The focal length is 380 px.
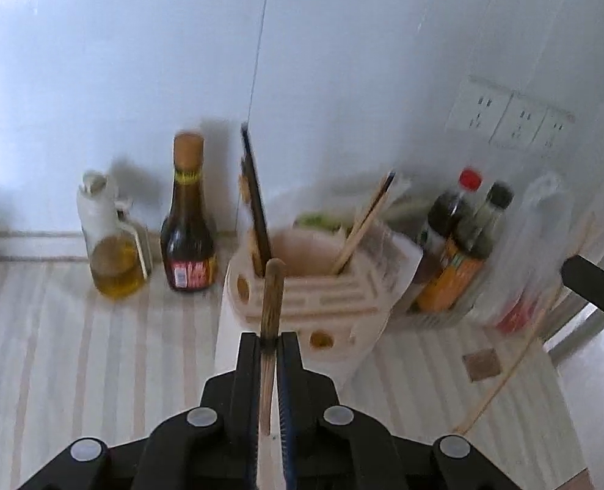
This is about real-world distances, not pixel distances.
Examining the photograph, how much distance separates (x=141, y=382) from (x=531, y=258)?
1.890 feet

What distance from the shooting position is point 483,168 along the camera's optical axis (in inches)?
21.41

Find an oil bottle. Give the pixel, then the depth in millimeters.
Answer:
[116, 246], 433 millimeters

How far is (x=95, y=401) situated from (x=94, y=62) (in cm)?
40.4

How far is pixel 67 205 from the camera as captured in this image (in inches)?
18.12

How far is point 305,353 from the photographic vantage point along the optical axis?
11.16 inches

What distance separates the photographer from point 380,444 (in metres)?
0.066

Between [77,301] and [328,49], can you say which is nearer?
[328,49]

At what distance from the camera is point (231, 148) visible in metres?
0.452

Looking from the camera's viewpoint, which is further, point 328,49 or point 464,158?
point 464,158

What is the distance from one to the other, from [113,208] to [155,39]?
19.8cm

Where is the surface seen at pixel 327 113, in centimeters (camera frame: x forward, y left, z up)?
(43.5, -3.3, 16.0)

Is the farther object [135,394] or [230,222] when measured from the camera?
[230,222]

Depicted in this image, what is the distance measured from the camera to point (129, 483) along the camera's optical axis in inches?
2.24

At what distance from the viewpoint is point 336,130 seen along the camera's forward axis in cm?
45.8

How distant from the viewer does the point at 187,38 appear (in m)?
0.331

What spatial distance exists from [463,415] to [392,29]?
0.526 m

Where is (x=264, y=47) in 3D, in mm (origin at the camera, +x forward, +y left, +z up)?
(358, 36, 210)

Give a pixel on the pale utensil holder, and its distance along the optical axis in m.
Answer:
(311, 295), 0.322 m

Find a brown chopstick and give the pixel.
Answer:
[272,301]

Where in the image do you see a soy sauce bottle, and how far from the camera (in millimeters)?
[189,227], 443 millimeters
